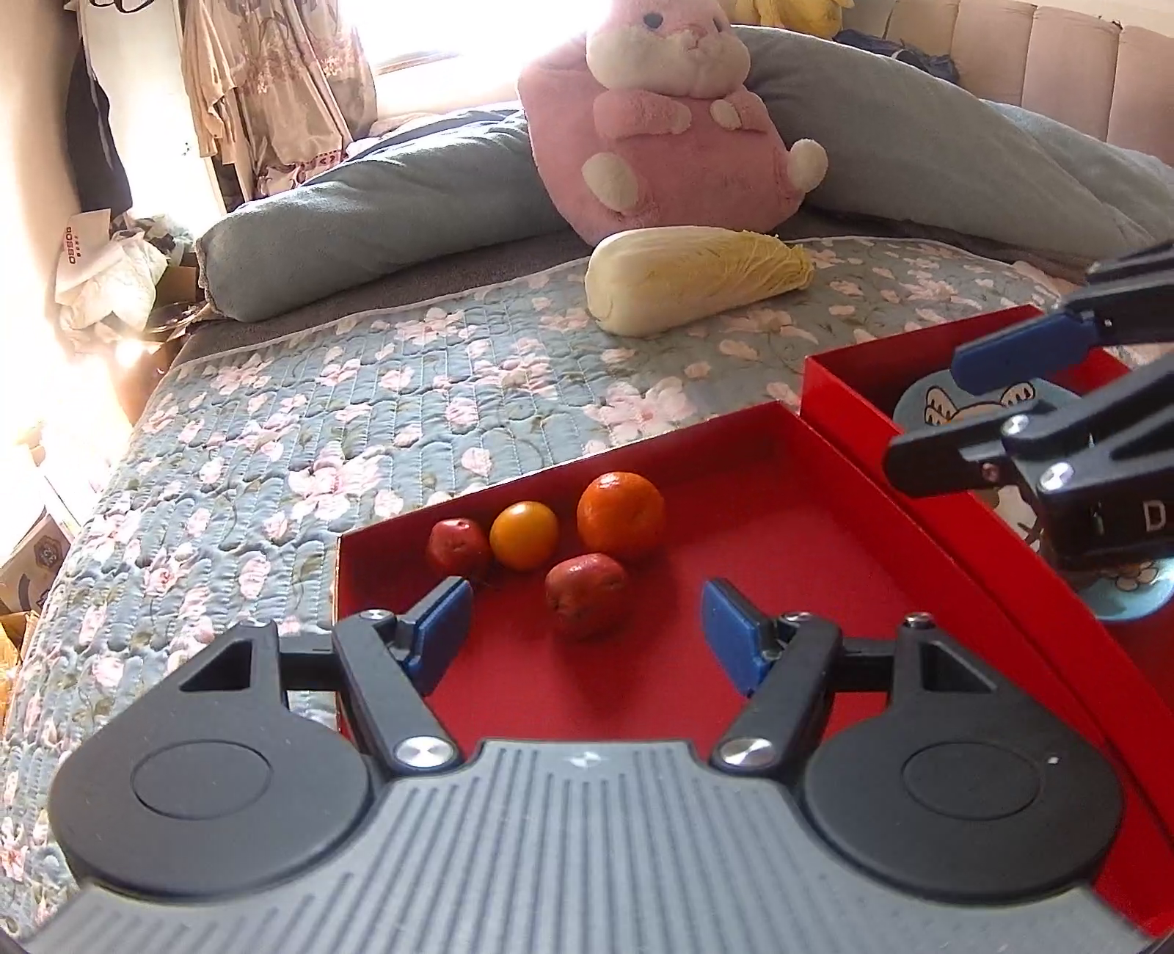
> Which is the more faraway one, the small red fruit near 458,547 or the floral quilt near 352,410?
The floral quilt is the more distant one.
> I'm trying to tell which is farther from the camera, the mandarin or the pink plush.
The pink plush, by depth.
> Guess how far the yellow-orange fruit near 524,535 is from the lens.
It's 9.6 inches away.
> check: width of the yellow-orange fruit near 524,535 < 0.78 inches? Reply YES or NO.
NO
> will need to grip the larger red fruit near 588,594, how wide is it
1.3 inches or so.
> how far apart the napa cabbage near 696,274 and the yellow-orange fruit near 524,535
That's roughly 10.2 inches.
